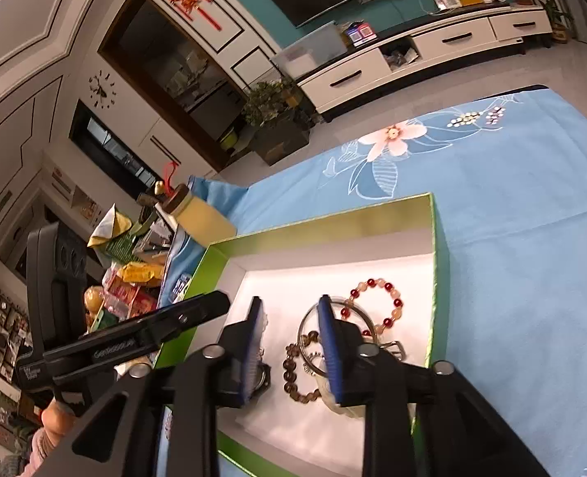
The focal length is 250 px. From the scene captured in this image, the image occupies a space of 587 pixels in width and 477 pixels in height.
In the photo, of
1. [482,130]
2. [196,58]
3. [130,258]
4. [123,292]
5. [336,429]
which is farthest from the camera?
[196,58]

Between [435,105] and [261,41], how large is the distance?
1.345 m

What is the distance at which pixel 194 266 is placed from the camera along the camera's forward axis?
462 millimetres

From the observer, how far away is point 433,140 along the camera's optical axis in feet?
0.948

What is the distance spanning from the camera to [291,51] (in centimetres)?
132.7

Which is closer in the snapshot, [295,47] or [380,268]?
[380,268]

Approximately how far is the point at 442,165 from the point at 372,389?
0.278 m

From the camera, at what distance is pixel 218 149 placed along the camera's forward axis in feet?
8.933

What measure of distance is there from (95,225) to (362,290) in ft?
15.548

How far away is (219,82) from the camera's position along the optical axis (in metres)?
3.277

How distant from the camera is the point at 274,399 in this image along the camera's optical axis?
20.7 centimetres

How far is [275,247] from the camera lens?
277 mm

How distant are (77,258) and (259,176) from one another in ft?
5.744

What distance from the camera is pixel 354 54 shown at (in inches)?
48.40

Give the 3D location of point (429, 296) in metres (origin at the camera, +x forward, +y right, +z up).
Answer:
(0.183, 0.112, -0.048)

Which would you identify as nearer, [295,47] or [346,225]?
[346,225]

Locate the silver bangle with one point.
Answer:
(305, 329)

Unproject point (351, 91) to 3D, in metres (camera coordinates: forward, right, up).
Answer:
(1.451, 0.390, 0.979)
